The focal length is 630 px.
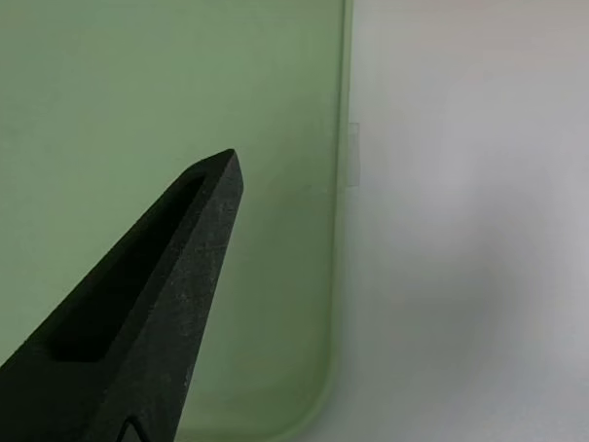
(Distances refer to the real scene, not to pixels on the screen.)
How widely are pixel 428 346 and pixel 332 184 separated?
0.270ft

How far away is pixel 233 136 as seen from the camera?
0.997ft

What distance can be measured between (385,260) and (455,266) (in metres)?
0.030

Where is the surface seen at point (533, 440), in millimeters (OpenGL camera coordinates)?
(91, -85, -232)

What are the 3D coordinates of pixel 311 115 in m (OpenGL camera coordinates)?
(0.009, 0.049, -0.296)

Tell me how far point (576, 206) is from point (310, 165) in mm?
119

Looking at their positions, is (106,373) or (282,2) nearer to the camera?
(106,373)

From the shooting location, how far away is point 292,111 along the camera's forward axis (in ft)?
0.981

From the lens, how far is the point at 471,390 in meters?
0.244

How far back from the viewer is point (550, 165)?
0.850 ft

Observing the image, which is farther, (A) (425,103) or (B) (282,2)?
(B) (282,2)

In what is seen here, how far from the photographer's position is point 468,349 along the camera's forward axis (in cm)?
24.8

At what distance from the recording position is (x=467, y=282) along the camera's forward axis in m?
0.256

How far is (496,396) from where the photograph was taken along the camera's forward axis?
9.46 inches

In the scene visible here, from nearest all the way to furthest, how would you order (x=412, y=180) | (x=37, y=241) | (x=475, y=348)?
(x=475, y=348) → (x=412, y=180) → (x=37, y=241)

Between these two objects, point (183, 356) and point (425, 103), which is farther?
point (425, 103)

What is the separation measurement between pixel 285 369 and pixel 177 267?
0.184m

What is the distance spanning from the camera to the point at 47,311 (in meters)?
0.305

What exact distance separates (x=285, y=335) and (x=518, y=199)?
114 mm

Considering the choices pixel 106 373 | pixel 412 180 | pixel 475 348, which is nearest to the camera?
pixel 106 373

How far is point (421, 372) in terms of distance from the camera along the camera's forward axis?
9.91 inches

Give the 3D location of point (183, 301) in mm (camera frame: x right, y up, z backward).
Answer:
(-15, -11, -93)

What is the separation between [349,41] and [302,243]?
10.1 centimetres
